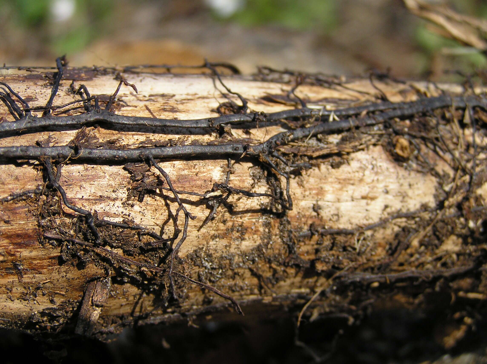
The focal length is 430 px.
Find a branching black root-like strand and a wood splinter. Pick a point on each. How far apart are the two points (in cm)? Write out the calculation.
Branching black root-like strand: pixel (215, 121), depth ≈ 10.4 cm
Wood splinter: pixel (92, 305), depth ≈ 10.1 cm
Gap across the image ≈ 5.2 cm
Depth gap = 10.4 - 10.1 = 0.3 cm
Straight-line distance = sqrt(gap across the image^2 + depth gap^2) = sqrt(5.2^2 + 0.3^2) = 5.2 cm
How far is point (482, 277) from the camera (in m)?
0.127
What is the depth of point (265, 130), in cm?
10.9
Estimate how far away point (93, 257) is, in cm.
9.8
